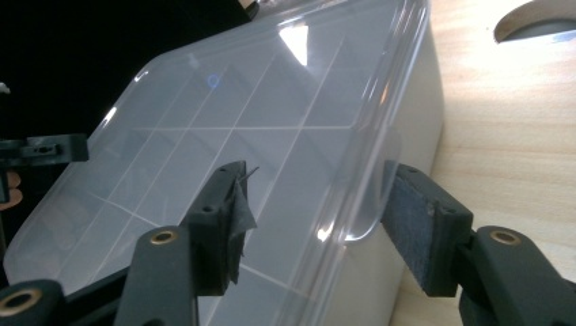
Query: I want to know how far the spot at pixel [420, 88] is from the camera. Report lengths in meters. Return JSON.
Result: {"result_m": 0.150}
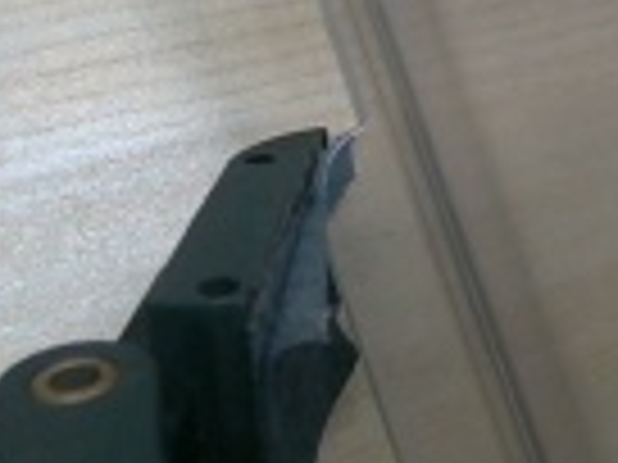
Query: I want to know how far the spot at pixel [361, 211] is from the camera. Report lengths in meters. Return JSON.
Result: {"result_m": 0.113}
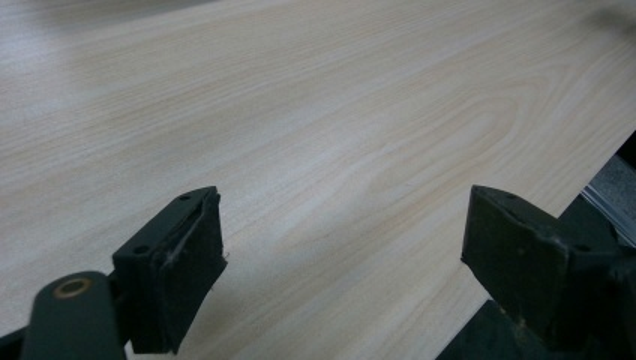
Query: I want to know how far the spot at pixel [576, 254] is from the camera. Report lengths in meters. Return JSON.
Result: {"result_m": 0.061}
